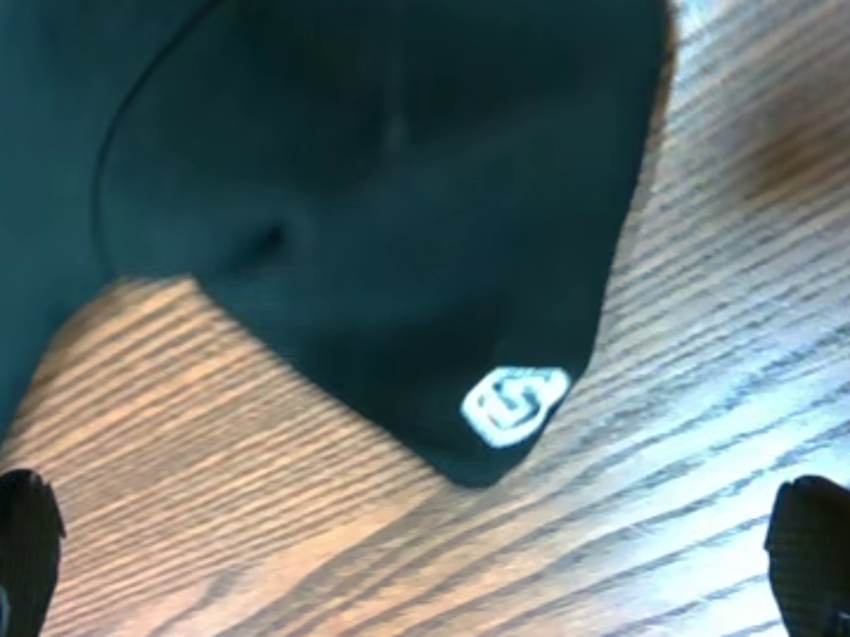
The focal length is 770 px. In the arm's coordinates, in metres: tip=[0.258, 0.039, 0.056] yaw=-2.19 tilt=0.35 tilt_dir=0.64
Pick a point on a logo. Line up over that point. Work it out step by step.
Logo: at (517, 394)
Going straight down, the gripper lands at: (523, 306)
Error right in the image ≈ 0.000 m
Error up in the image ≈ -0.020 m
Image right, in the arm's axes = (cos(yaw), sin(yaw)) = (cos(-2.19), sin(-2.19)) = (-0.580, -0.814)
Image up, in the arm's axes = (-sin(yaw), cos(yaw)) = (0.814, -0.580)
Move = error right × image right + error up × image up = 0.000 × (-0.580, -0.814) + (-0.020) × (0.814, -0.580) = (-0.016, 0.012) m
Goal = tip + move = (0.258, 0.039) + (-0.016, 0.012) = (0.242, 0.051) m
Distance to move = √((-0.016)² + 0.012²) = 0.02000 m
Lined up already (within 0.02 m)? 0.02000 ≥ 0.02, so no
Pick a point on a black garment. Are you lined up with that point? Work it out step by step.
Black garment: at (242, 48)
Going straight down, the gripper lands at: (523, 306)
Error right in the image ≈ -0.062 m
Error up in the image ≈ 0.049 m
Image right, in the arm's axes = (cos(yaw), sin(yaw)) = (cos(-2.19), sin(-2.19)) = (-0.580, -0.814)
Image up, in the arm's axes = (-sin(yaw), cos(yaw)) = (0.814, -0.580)
Move = error right × image right + error up × image up = -0.062 × (-0.580, -0.814) + 0.049 × (0.814, -0.580) = (0.076, 0.022) m
Goal = tip + move = (0.258, 0.039) + (0.076, 0.022) = (0.334, 0.061) m
Distance to move = √(0.076² + 0.022²) = 0.079 m
Lined up (within 0.02 m)? 0.079 ≥ 0.02, so no
